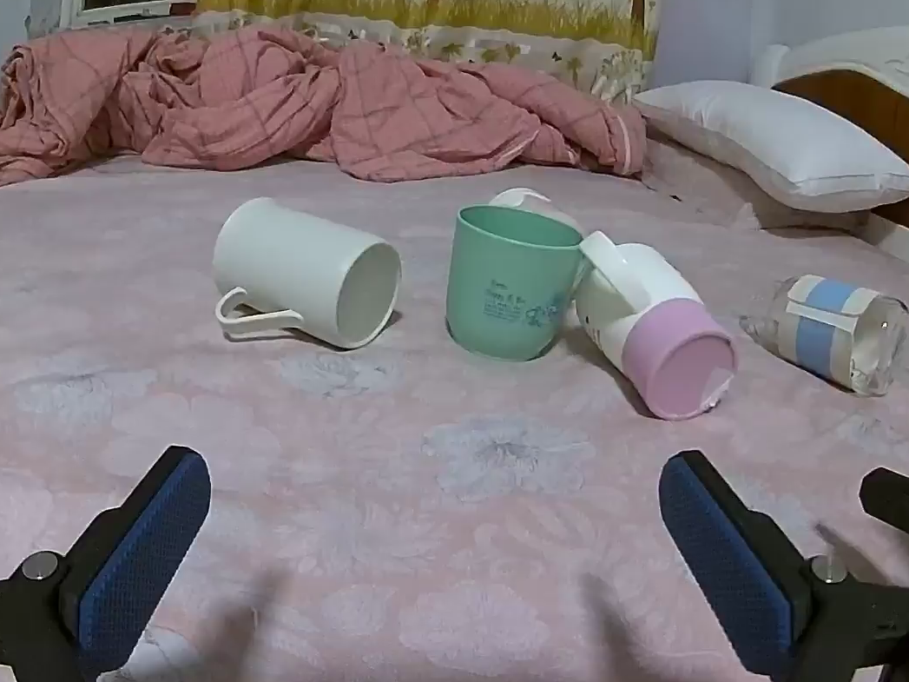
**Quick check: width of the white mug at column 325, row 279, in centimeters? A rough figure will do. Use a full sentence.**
In reality, the white mug at column 325, row 279 is 7 centimeters wide.

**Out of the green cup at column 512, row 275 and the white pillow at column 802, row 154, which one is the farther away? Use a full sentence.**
When the green cup at column 512, row 275 and the white pillow at column 802, row 154 are compared by camera distance, the farther is the white pillow.

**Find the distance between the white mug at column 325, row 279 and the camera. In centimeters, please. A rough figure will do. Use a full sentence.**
The camera is separated from the white mug at column 325, row 279 by 31 centimeters.

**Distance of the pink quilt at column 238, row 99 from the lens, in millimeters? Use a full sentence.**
The range from the camera to the pink quilt at column 238, row 99 is 917 millimeters.

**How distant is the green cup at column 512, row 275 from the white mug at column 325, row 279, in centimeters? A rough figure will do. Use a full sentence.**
In the real scene, the white mug at column 325, row 279 and the green cup at column 512, row 275 are separated by 11 centimeters, point to point.

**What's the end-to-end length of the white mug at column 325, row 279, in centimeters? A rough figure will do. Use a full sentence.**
Measured end to end, the white mug at column 325, row 279 is approximately 13 centimeters.

